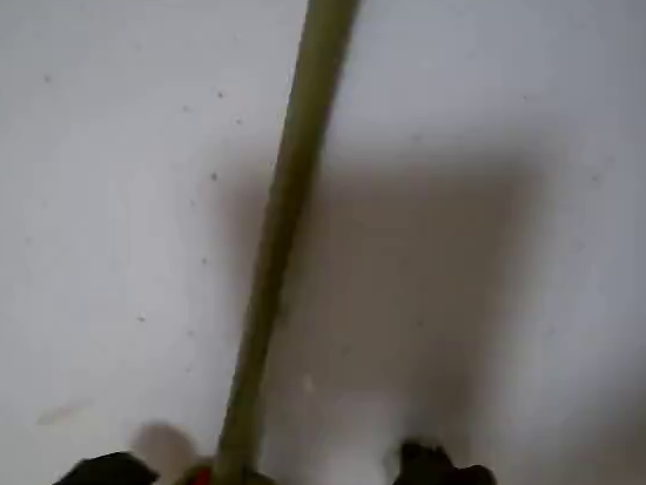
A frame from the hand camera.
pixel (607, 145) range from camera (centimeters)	8
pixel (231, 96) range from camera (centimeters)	8
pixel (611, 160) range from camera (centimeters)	8
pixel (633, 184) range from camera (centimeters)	8
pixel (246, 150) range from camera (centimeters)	8
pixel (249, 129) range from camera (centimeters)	8
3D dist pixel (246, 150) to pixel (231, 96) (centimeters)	1
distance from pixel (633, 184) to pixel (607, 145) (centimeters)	1
